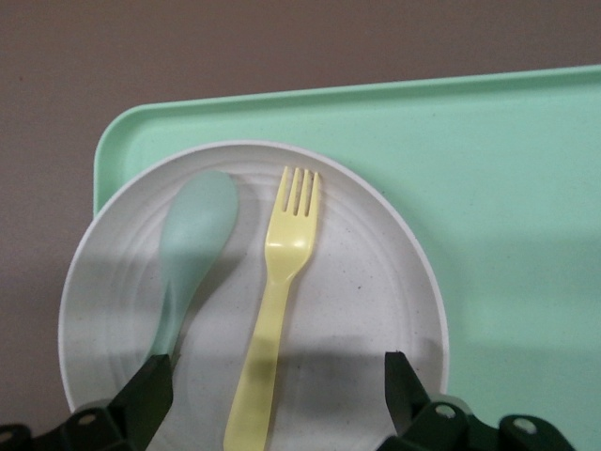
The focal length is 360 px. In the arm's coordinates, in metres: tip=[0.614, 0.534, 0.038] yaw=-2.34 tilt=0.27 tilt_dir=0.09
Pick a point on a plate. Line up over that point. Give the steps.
Plate: at (366, 300)
Going straight down, the gripper lands at: (293, 342)
Error right in the picture ≈ 0.039 m
Error up in the picture ≈ 0.022 m
Picture right, in the arm's axes = (cos(yaw), sin(yaw)) = (cos(-2.34), sin(-2.34)) = (-0.696, -0.718)
Picture up, in the arm's axes = (-sin(yaw), cos(yaw)) = (0.718, -0.696)
Move = error right × picture right + error up × picture up = 0.039 × (-0.696, -0.718) + 0.022 × (0.718, -0.696) = (-0.011, -0.043) m
New position = tip + move = (0.614, 0.534) + (-0.011, -0.043) = (0.603, 0.491) m
Distance to move = √((-0.011)² + (-0.043)²) = 0.044 m
Lined up to begin with (within 0.02 m)? 0.044 ≥ 0.02, so no
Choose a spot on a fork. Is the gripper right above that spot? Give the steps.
Fork: at (293, 223)
Going straight down, the gripper lands at: (293, 342)
Error right in the picture ≈ 0.002 m
Error up in the picture ≈ 0.063 m
Picture right, in the arm's axes = (cos(yaw), sin(yaw)) = (cos(-2.34), sin(-2.34)) = (-0.696, -0.718)
Picture up, in the arm's axes = (-sin(yaw), cos(yaw)) = (0.718, -0.696)
Move = error right × picture right + error up × picture up = 0.002 × (-0.696, -0.718) + 0.063 × (0.718, -0.696) = (0.044, -0.045) m
New position = tip + move = (0.614, 0.534) + (0.044, -0.045) = (0.658, 0.489) m
Distance to move = √(0.044² + (-0.045)²) = 0.063 m
Lined up (within 0.02 m)? 0.063 ≥ 0.02, so no
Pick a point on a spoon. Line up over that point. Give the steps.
Spoon: at (203, 210)
Going straight down, the gripper lands at: (293, 342)
Error right in the picture ≈ -0.041 m
Error up in the picture ≈ 0.069 m
Picture right, in the arm's axes = (cos(yaw), sin(yaw)) = (cos(-2.34), sin(-2.34)) = (-0.696, -0.718)
Picture up, in the arm's axes = (-sin(yaw), cos(yaw)) = (0.718, -0.696)
Move = error right × picture right + error up × picture up = -0.041 × (-0.696, -0.718) + 0.069 × (0.718, -0.696) = (0.078, -0.019) m
New position = tip + move = (0.614, 0.534) + (0.078, -0.019) = (0.692, 0.515) m
Distance to move = √(0.078² + (-0.019)²) = 0.080 m
Lined up to begin with (within 0.02 m)? 0.080 ≥ 0.02, so no
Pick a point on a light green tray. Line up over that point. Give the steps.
Light green tray: at (486, 162)
Going straight down, the gripper lands at: (293, 342)
Error right in the picture ≈ 0.101 m
Error up in the picture ≈ 0.093 m
Picture right, in the arm's axes = (cos(yaw), sin(yaw)) = (cos(-2.34), sin(-2.34)) = (-0.696, -0.718)
Picture up, in the arm's axes = (-sin(yaw), cos(yaw)) = (0.718, -0.696)
Move = error right × picture right + error up × picture up = 0.101 × (-0.696, -0.718) + 0.093 × (0.718, -0.696) = (-0.004, -0.137) m
New position = tip + move = (0.614, 0.534) + (-0.004, -0.137) = (0.610, 0.397) m
Distance to move = √((-0.004)² + (-0.137)²) = 0.137 m
Lined up to begin with (within 0.02 m)? 0.137 ≥ 0.02, so no
